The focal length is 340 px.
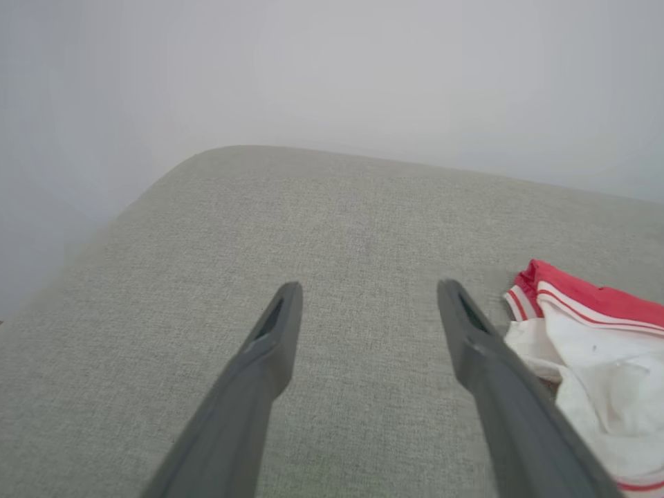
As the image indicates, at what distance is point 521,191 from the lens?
1.113ft

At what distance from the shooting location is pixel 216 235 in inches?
12.39

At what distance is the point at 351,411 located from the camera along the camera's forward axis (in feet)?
0.638

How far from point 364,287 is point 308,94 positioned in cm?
35.0

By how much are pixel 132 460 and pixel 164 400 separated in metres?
0.032

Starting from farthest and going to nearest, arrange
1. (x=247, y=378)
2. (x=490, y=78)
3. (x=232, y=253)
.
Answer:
1. (x=490, y=78)
2. (x=232, y=253)
3. (x=247, y=378)

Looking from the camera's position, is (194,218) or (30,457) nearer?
(30,457)

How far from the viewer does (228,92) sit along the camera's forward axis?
502mm

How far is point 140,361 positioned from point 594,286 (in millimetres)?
328

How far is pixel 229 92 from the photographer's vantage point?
1.648ft

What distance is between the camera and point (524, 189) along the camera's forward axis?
13.42 inches

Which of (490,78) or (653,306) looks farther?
(490,78)

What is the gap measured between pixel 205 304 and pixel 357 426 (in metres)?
0.138

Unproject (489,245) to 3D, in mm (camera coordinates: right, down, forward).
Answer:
(137, -3, 282)

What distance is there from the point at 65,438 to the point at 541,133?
606 mm

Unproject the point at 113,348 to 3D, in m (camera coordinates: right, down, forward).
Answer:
(-0.144, 0.065, 0.234)

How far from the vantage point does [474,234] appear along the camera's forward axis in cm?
29.4

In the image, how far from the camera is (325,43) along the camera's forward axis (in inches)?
17.42

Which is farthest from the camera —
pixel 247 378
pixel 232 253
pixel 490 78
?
pixel 490 78

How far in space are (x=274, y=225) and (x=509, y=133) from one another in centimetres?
38.9

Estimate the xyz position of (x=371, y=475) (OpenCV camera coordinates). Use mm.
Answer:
(20, 118, 173)

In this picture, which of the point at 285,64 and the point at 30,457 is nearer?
the point at 30,457

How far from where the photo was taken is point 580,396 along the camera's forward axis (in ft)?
0.609
